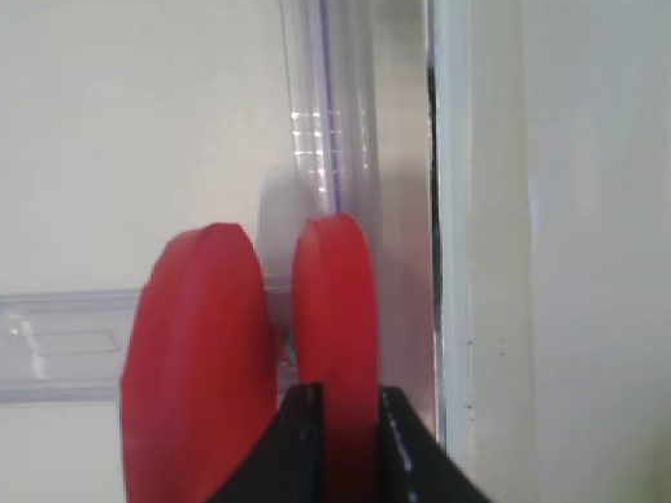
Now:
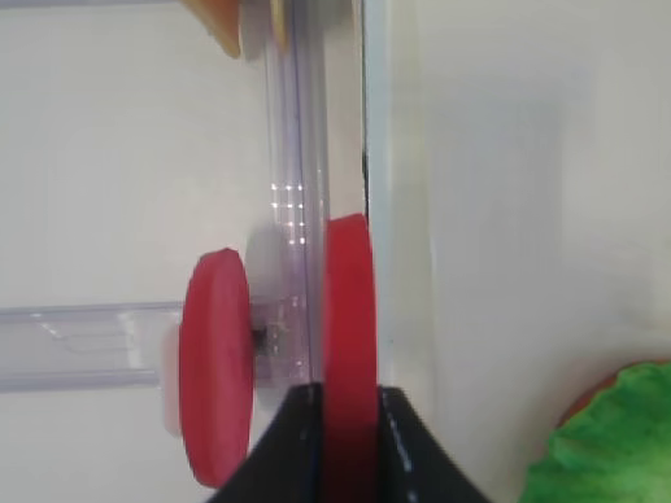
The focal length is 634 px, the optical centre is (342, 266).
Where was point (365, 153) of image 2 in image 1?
[431, 69]
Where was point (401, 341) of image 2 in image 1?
[484, 343]
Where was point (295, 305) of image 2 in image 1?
hidden
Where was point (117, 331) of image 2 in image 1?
[90, 327]
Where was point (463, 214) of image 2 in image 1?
[584, 156]
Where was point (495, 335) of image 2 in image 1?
[625, 335]
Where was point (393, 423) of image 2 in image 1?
on the gripper
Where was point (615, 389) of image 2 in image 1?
out of view
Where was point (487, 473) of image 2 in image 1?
out of view
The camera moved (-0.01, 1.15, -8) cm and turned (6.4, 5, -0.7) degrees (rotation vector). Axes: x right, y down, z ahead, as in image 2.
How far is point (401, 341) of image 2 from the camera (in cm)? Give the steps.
In image 1: (484, 343)
Lens distortion: small
Corrected for the turn = (484, 343) rotated by (-6.4, -5, 0.7) degrees = (428, 416)
Parallax in y = 416 − 341 = 75 px
Pixels from centre = 416 − 266 = 150 px
Depth = (focal length × move down − pixels from centre × move ahead) ÷ parallax = (634 × 1.15 − 150 × (-8)) ÷ 75 = (729.1 − (-1200)) ÷ 75 = 1929.1 ÷ 75 = 25.7 cm
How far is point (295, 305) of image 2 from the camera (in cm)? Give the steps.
In image 1: hidden, so can't triangulate
Depth by eye ≈ 25.7 cm
